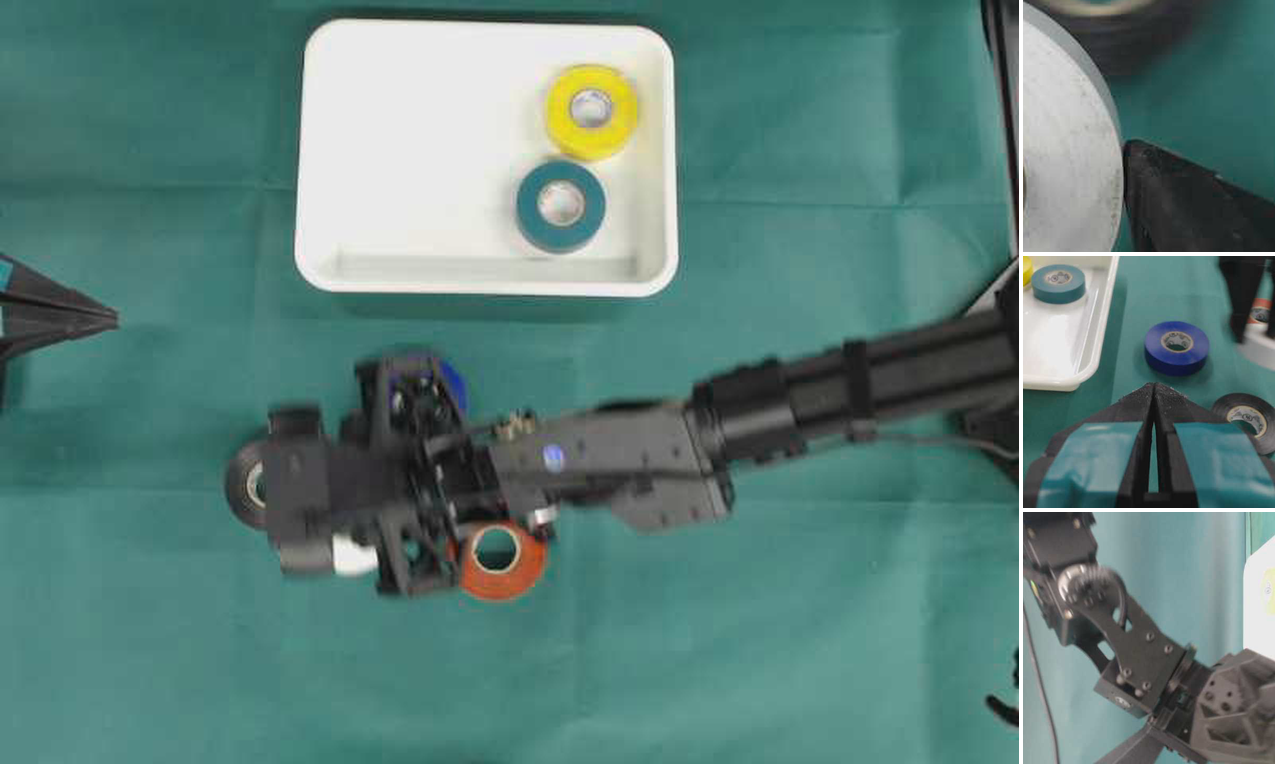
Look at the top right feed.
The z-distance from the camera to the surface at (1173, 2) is 21.9 centimetres.
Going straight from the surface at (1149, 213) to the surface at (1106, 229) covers 2.5 centimetres.
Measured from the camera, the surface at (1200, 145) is 24.1 centimetres away.
